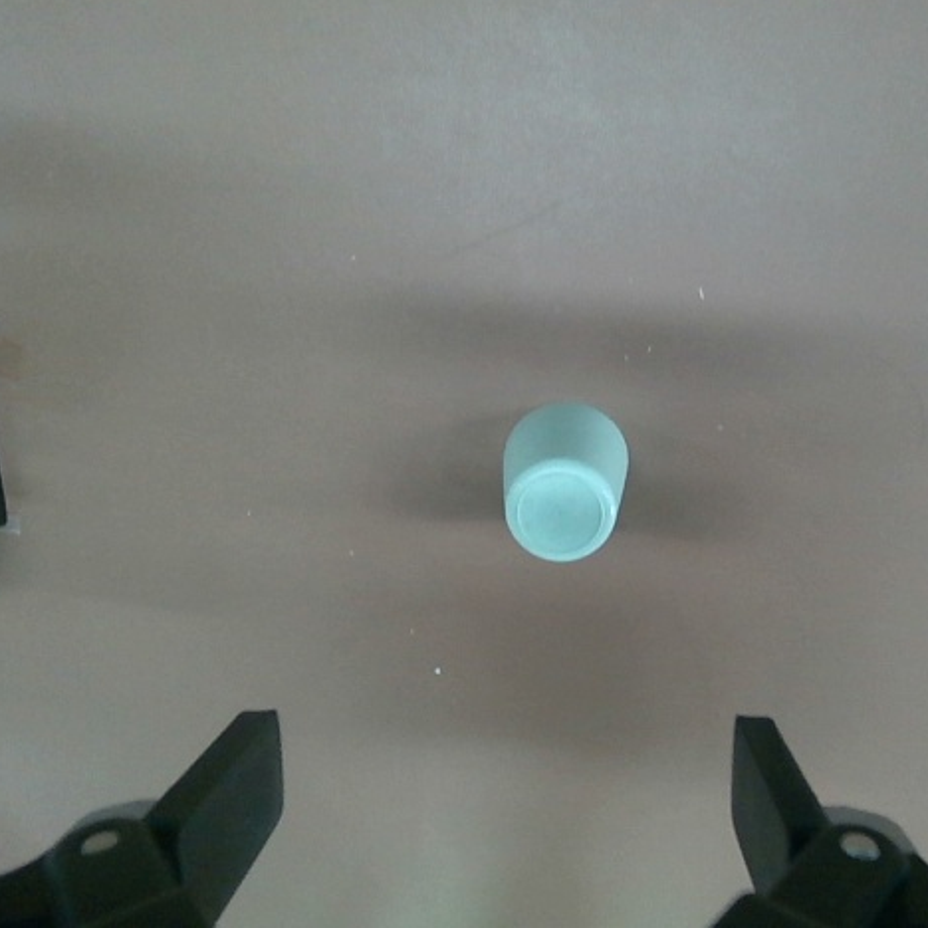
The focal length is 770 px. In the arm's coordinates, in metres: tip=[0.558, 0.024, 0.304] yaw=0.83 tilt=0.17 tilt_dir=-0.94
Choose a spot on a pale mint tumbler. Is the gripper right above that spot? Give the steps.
Pale mint tumbler: pixel (566, 482)
Spot straight below the gripper: (557, 429)
Offset right in the image ≈ 0.005 m
Offset up in the image ≈ -0.017 m
Image right, in the arm's axes = (cos(yaw), sin(yaw)) = (cos(0.83), sin(0.83)) = (0.675, 0.738)
Image up, in the arm's axes = (-sin(yaw), cos(yaw)) = (-0.738, 0.675)
Move = offset right × image right + offset up × image up = 0.005 × (0.675, 0.738) + (-0.017) × (-0.738, 0.675) = (0.016, -0.008) m
Goal = tip + move = (0.558, 0.024) + (0.016, -0.008) = (0.574, 0.016) m
Length of the move = √(0.016² + (-0.008)²) = 0.018 m
Lined up (within 0.02 m)? 0.018 < 0.02, so yes
